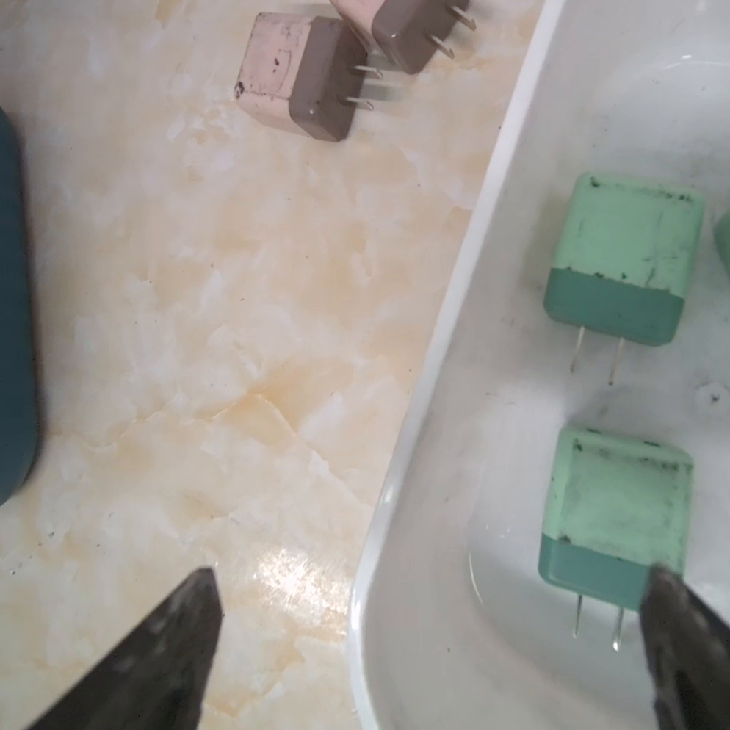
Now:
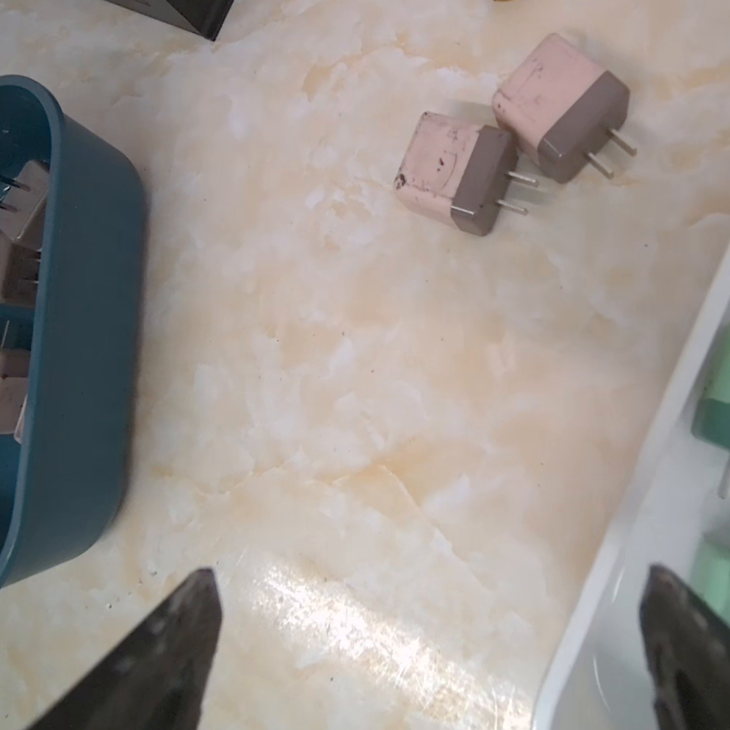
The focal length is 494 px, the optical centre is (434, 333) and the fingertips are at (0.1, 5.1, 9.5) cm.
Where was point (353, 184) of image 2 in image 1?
[211, 108]
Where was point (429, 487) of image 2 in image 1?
[303, 409]
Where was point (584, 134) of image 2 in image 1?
[415, 9]
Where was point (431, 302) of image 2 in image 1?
[294, 220]
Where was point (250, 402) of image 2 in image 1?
[128, 348]
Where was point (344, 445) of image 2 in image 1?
[220, 379]
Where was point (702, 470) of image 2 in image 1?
[563, 352]
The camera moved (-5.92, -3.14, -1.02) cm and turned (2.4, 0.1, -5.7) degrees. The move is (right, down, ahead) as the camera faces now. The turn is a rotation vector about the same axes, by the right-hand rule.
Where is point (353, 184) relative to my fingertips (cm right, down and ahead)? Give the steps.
Match in image 1: (211, 108)
Lens distortion: small
With the camera's turn undone = (211, 108) rotated by (-2.4, -0.1, 5.7) degrees = (236, 112)
Shift in x = 236 - 353 = -117 px
Pixels from centre = 236 - 434 = -198 px
Depth = (focal length * move right - pixels from centre * move ahead) / shift = (494 * (-5.92) - (-198) * (-1.02)) / (-117) = (-2924.48 - 201.96) / (-117) = -3126.44 / (-117) = 26.7 cm
Right of the camera ~ -4.4 cm
Down from the camera ~ -7.5 cm
Offset = (right, down, depth) - fingertips = (-4.4, -7.5, 26.7) - (0.1, 5.1, 9.5) = (-4.5, -12.6, 17.2) cm
If I closed now, would that point be between the fingertips? no
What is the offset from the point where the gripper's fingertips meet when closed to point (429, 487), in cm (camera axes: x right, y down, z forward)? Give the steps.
Match in image 1: (303, 409)
Lens distortion: small
With the camera's turn undone = (303, 409) rotated by (-2.4, -0.1, 5.7) degrees = (293, 417)
Shift in x = 293 - 429 = -136 px
Pixels from centre = 293 - 434 = -141 px
Depth = (focal length * move right - pixels from centre * move ahead) / shift = (494 * (-5.92) - (-141) * (-1.02)) / (-136) = (-2924.48 - 143.82) / (-136) = -3068.3 / (-136) = 22.6 cm
Right of the camera ~ -0.2 cm
Down from the camera ~ 6.5 cm
Offset = (right, down, depth) - fingertips = (-0.2, 6.5, 22.6) - (0.1, 5.1, 9.5) = (-0.3, 1.4, 13.1) cm
If I closed now, would that point be between the fingertips? no
